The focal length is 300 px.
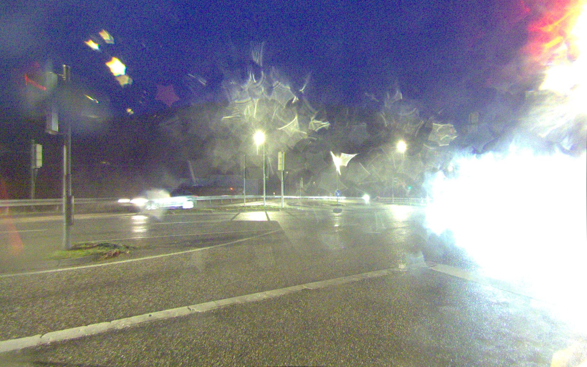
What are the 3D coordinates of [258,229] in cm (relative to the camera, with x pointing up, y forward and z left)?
(-131, 944, 118)

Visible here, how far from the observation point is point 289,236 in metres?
8.55

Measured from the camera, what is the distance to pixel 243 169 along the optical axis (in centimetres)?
1953

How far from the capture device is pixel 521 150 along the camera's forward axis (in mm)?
17276

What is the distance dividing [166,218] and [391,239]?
8.66 metres

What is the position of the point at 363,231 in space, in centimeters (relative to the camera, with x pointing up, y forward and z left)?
(-138, 949, -215)

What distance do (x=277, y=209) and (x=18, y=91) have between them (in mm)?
12090

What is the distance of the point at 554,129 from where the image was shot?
1621cm

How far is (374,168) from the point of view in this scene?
35.2m

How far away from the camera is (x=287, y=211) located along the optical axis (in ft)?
51.6

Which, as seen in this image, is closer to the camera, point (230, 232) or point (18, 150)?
point (230, 232)

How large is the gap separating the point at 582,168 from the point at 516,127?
363cm

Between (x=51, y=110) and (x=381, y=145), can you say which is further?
(x=381, y=145)

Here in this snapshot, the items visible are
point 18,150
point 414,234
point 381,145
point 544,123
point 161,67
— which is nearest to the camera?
point 161,67

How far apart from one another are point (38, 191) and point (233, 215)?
12930mm

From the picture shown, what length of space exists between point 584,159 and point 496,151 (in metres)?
3.87

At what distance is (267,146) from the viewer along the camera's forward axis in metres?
19.9

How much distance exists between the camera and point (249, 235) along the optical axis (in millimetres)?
8374

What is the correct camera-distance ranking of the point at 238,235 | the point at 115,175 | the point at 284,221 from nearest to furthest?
the point at 238,235 < the point at 284,221 < the point at 115,175

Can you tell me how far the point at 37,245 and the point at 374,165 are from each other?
107 ft

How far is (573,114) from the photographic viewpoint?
15.7 metres

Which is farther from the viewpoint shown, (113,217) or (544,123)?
(544,123)

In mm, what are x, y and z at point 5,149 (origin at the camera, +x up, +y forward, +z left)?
(5668, 48403, 46772)
